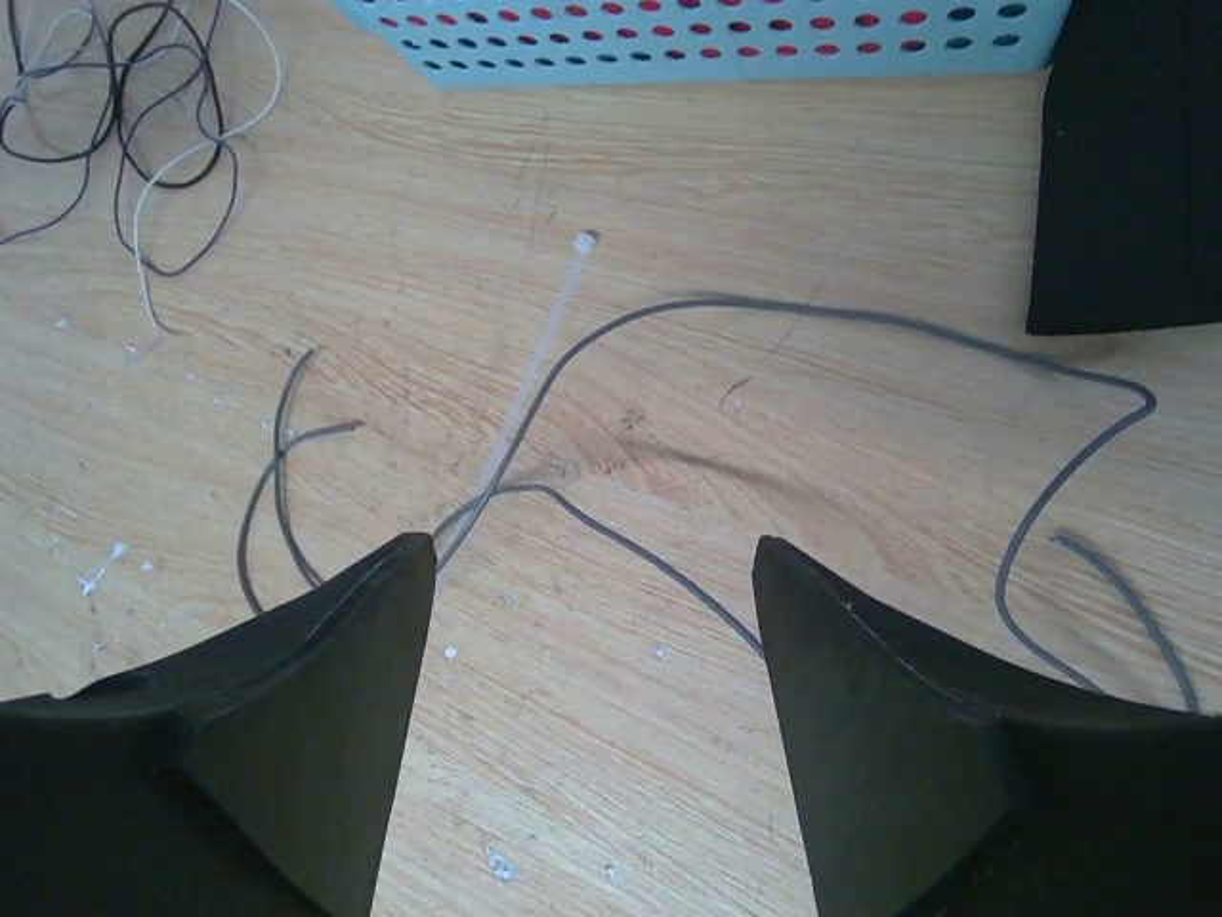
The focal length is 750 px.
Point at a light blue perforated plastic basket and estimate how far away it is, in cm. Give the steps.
Pixel: (464, 42)
Opposite edges: (392, 43), (1053, 43)
Size in pixels = 1053 - 392 = 661 px
Actual size: about 26.1 cm
Distance from the camera = focal length * actual size / size in pixels = 750 * 26.1 / 661 = 29.6 cm
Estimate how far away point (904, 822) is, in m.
0.074
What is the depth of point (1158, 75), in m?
0.229
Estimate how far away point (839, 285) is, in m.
0.282
